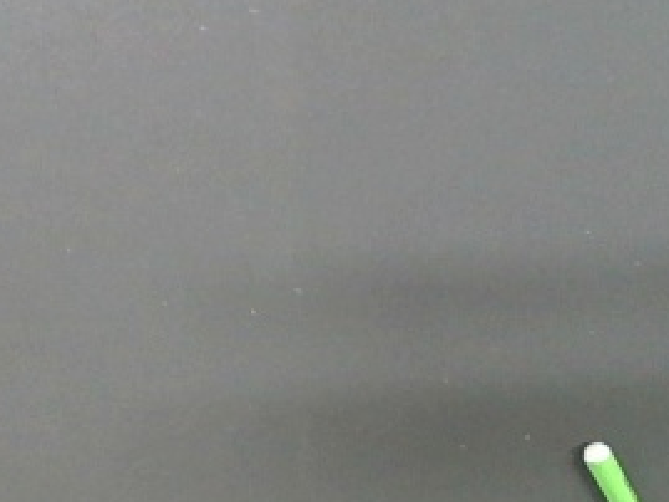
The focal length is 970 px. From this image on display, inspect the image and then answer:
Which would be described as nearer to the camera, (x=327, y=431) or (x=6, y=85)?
(x=6, y=85)

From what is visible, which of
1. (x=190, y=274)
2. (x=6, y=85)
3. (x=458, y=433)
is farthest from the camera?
(x=458, y=433)

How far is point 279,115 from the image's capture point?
0.517 meters

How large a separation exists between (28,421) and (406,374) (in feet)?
0.723

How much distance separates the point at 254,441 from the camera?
0.558 metres

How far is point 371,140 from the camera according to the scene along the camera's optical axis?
1.722ft

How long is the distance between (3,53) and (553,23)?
0.288 meters

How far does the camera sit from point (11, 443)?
545 millimetres

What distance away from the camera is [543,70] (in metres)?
0.525

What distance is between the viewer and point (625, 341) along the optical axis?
0.563m

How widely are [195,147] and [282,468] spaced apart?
194 mm

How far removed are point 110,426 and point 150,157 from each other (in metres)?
0.159

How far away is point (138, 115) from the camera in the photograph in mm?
510

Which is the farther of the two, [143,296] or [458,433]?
[458,433]

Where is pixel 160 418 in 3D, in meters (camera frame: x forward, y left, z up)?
(0.550, 0.101, -0.097)

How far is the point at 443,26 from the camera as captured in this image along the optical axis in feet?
1.689

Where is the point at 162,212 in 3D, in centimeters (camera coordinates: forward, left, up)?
(52.3, 9.4, 2.1)

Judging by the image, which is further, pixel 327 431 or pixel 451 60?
pixel 327 431

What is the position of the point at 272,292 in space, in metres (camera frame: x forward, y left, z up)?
(0.539, 0.036, -0.023)

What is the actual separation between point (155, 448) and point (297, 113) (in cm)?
21.0

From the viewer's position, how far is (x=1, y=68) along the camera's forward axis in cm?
49.8

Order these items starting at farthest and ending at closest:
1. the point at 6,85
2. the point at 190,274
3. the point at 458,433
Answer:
the point at 458,433
the point at 190,274
the point at 6,85

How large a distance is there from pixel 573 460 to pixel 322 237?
20.0 cm
